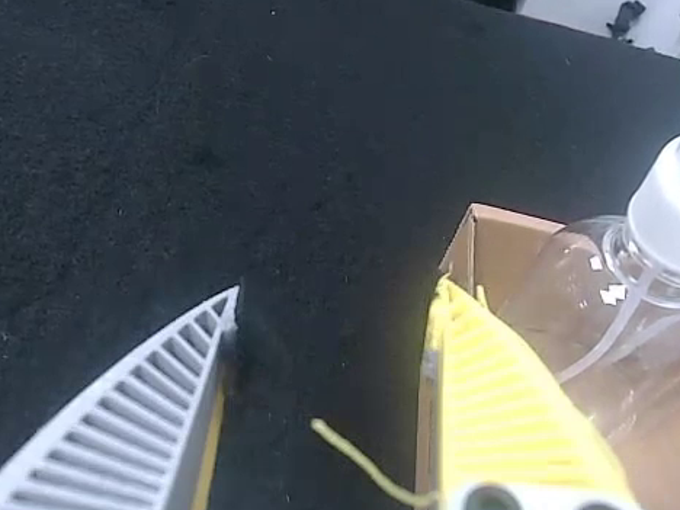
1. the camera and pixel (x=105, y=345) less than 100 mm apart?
No
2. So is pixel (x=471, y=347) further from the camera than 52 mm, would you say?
Yes
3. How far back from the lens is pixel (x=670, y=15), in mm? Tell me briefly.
The depth of pixel (x=670, y=15) is 1325 mm.
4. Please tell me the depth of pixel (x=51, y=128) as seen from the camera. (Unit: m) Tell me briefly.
Pixel (x=51, y=128) has a depth from the camera of 0.257 m.
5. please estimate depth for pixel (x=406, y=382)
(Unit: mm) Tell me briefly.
The z-distance from the camera to pixel (x=406, y=382) is 230 mm.
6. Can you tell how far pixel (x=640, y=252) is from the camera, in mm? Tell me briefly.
In camera coordinates, pixel (x=640, y=252) has a depth of 146 mm.
